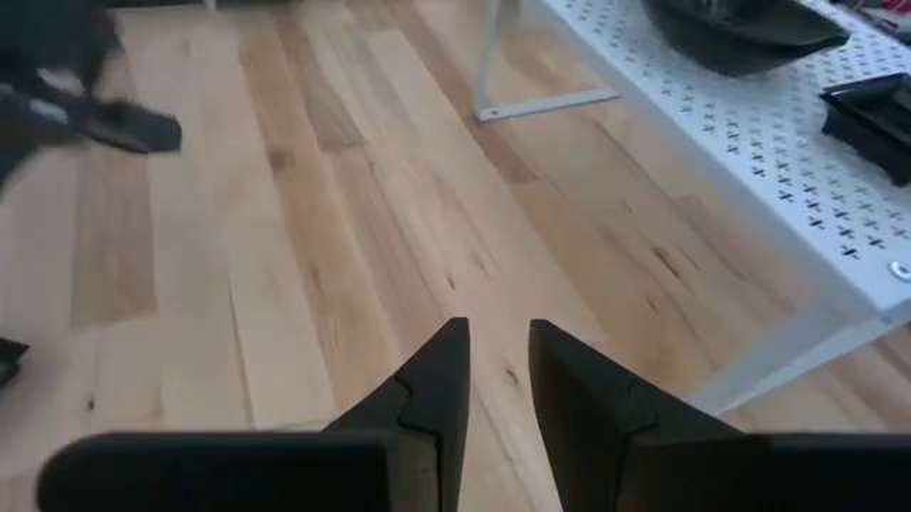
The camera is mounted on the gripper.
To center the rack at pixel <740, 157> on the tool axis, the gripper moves 11.9 centimetres to the right and 2.5 centimetres up.
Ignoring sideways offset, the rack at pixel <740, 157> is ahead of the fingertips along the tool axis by 11.8 centimetres.
